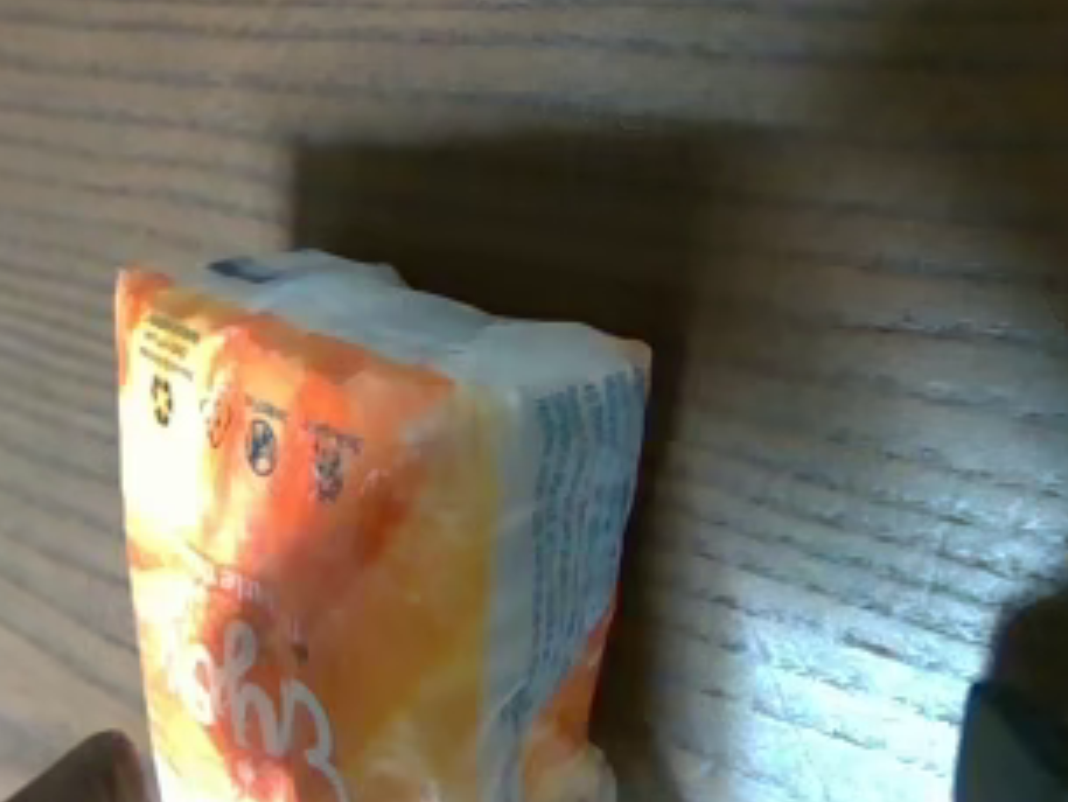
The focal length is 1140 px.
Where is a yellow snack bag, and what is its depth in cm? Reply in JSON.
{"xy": [379, 439], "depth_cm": 8.1}
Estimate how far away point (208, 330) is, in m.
0.095
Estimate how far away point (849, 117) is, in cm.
9.0
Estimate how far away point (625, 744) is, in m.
0.121
